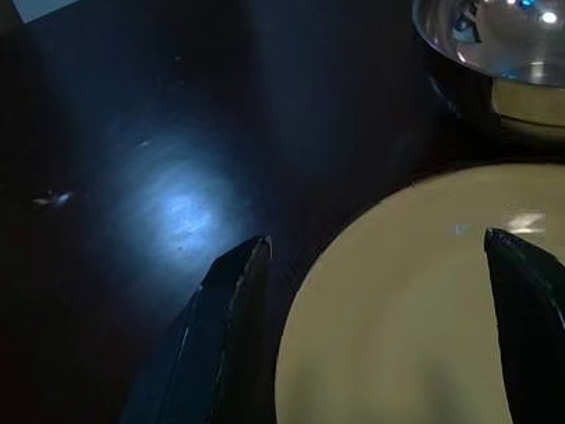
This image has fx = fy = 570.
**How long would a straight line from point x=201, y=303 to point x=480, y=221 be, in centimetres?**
around 20.6 centimetres

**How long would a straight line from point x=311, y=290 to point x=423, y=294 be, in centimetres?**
around 4.9 centimetres

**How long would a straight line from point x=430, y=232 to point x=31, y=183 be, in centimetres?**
around 24.7 centimetres

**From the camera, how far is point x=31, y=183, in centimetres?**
around 36.2 centimetres

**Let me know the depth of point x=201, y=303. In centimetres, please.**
around 8.5 centimetres

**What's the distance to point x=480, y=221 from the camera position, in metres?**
around 0.262 metres

